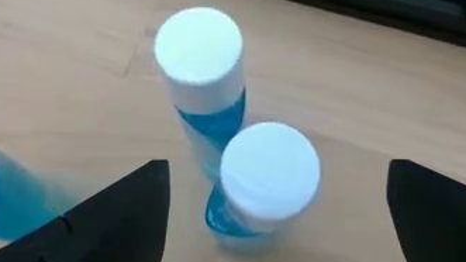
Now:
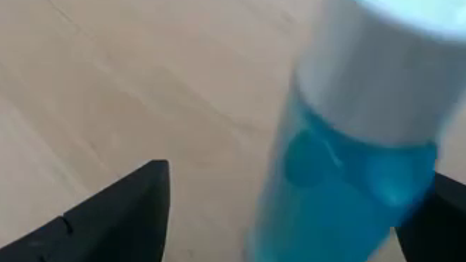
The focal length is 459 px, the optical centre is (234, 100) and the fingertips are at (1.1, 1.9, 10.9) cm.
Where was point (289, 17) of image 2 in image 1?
[7, 22]
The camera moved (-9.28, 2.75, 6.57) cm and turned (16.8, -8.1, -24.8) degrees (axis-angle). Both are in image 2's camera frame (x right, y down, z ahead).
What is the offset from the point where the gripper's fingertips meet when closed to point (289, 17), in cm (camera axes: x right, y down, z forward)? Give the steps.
Same point in image 1: (7, 22)
Lens distortion: small
Without the rotation = (7, 22) rotated by (-16.8, 8.1, 24.8) degrees = (108, 86)
Shift in x = 108 - 289 = -181 px
Pixels from centre = 108 - 234 = -126 px
Depth = (focal length * move right - pixels from centre * move ahead) / shift = (459 * (-9.28) - (-126) * 6.57) / (-181) = (-4259.52 - (-827.82)) / (-181) = -3431.7 / (-181) = 19.0 cm
Right of the camera = (x - centre x) * depth / focal length = (289 - 234) * 19.0 / 459 = 2.3 cm
Down from the camera = (y - centre y) * depth / focal length = (17 - 100) * 19.0 / 459 = -3.4 cm
From the fingertips = (right, down, depth) - fingertips = (2.3, -3.4, 19.0) - (1.1, 1.9, 10.9) = (1.2, -5.3, 8.1) cm
If I closed now, would that point be between the fingertips? no
